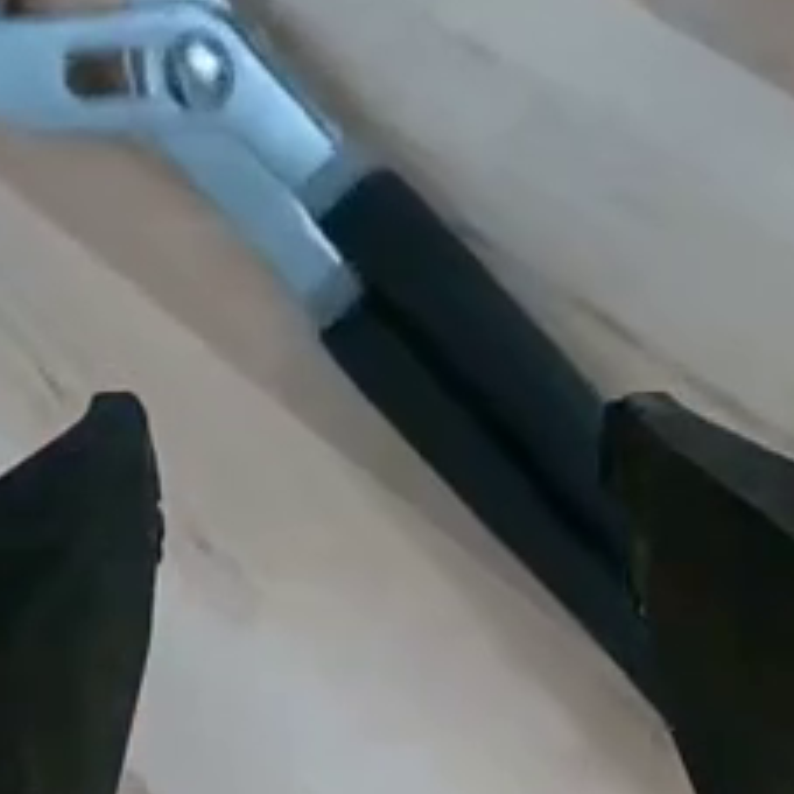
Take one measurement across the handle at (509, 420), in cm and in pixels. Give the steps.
Actual span ≈ 2.7 cm
Opposite edges: (445, 478), (573, 364)
Span in pixels = sqrt((573 - 445)^2 + (478 - 364)^2) = 171 px
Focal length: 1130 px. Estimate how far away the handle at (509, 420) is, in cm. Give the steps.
Distance = focal length * actual span / span in pixels = 1130 * 2.7 / 171 = 17.8 cm
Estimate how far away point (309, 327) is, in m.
0.194
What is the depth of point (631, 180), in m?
0.172
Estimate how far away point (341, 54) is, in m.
0.188
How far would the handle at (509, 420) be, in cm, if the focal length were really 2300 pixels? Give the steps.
Distance = focal length * actual span / span in pixels = 2300 * 2.7 / 171 = 36.3 cm
